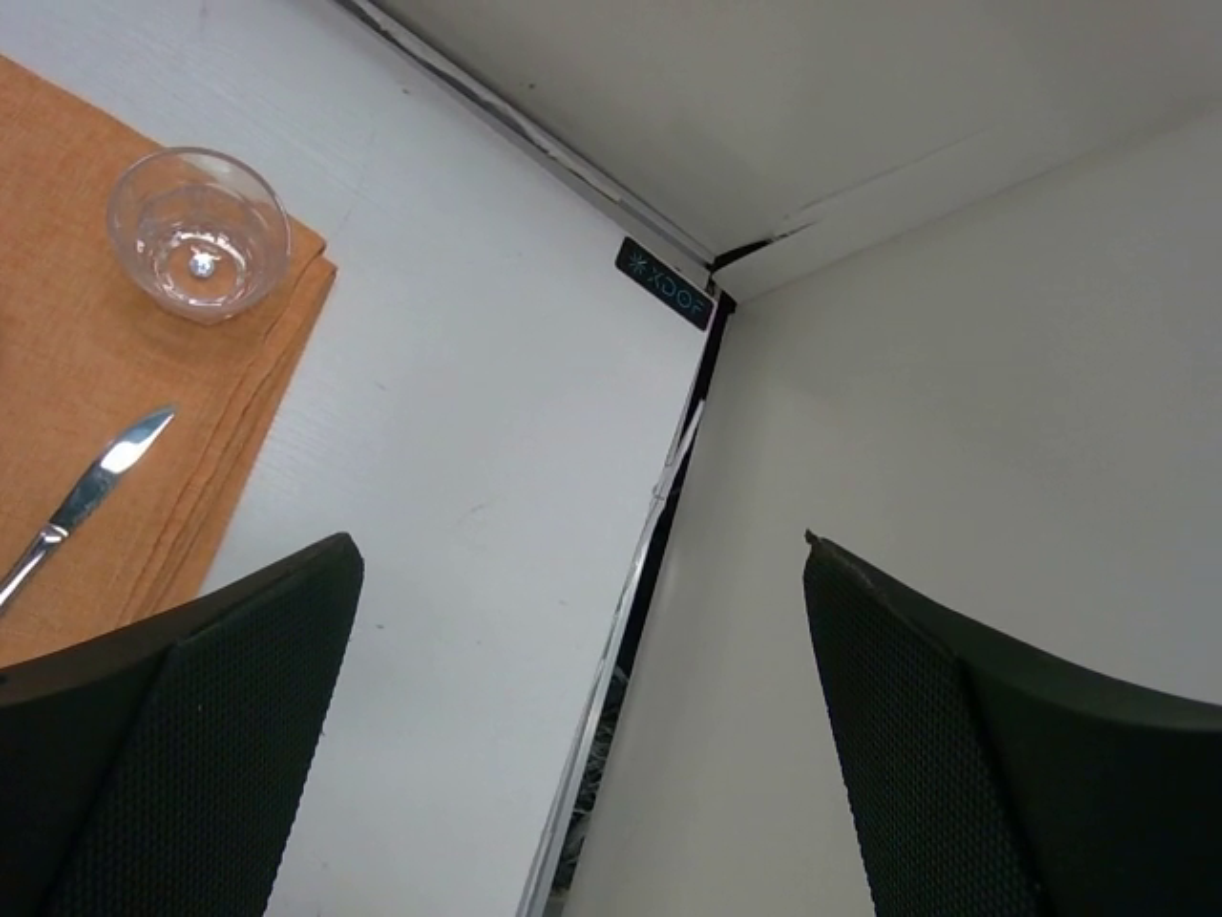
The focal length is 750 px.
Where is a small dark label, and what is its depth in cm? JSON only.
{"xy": [634, 262], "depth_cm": 65.7}
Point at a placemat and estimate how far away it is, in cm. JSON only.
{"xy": [96, 358], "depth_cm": 42.3}
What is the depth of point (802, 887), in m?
0.443
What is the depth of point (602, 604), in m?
0.601
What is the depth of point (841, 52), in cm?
48.1
